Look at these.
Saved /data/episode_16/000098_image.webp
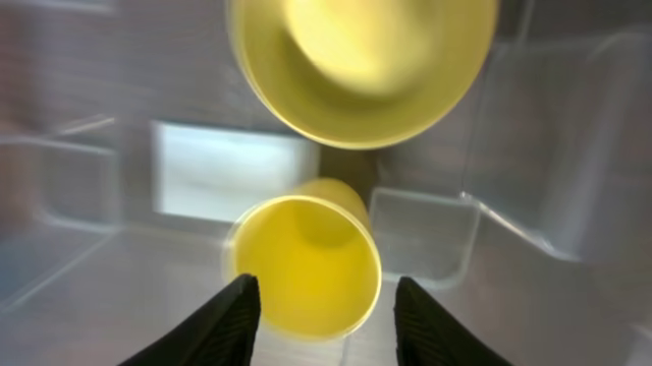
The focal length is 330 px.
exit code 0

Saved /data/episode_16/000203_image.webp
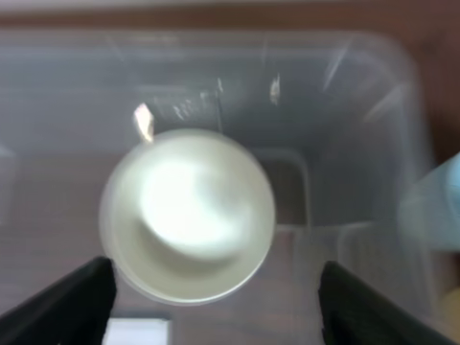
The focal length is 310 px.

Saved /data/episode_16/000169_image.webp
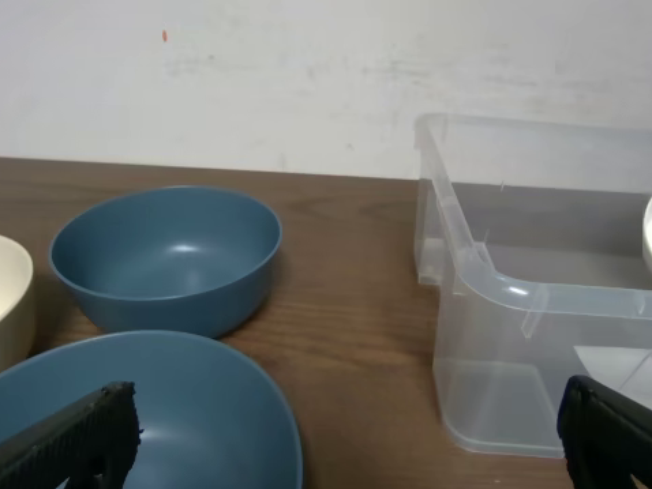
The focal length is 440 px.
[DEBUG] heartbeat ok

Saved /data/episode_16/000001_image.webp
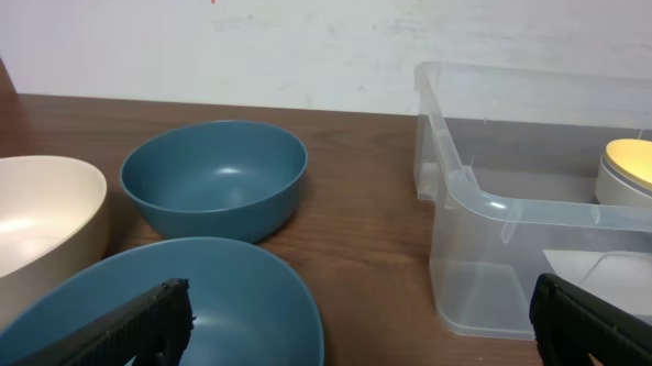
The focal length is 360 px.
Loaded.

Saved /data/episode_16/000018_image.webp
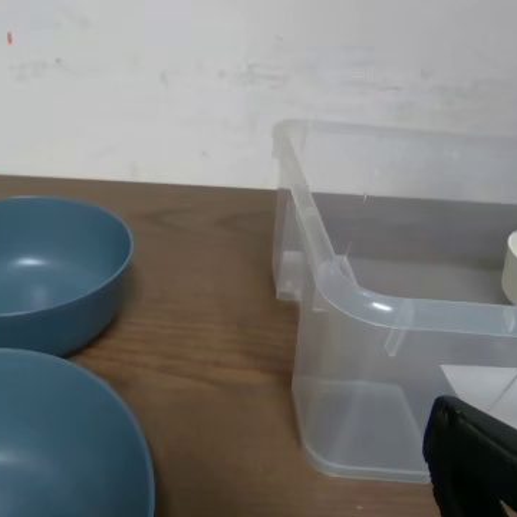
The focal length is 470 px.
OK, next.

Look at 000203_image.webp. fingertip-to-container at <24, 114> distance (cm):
20.9
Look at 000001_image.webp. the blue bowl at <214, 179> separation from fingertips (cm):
34.8
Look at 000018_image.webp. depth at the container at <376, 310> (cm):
18.9
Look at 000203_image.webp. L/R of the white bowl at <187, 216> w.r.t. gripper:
left
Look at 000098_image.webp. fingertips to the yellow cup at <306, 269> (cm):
13.3
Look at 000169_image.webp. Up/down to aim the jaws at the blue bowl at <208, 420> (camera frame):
down
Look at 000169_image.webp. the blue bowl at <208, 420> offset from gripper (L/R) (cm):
7.6 to the left
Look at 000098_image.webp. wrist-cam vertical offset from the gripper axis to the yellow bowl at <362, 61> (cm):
5.5 up
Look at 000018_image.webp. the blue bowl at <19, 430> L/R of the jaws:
left
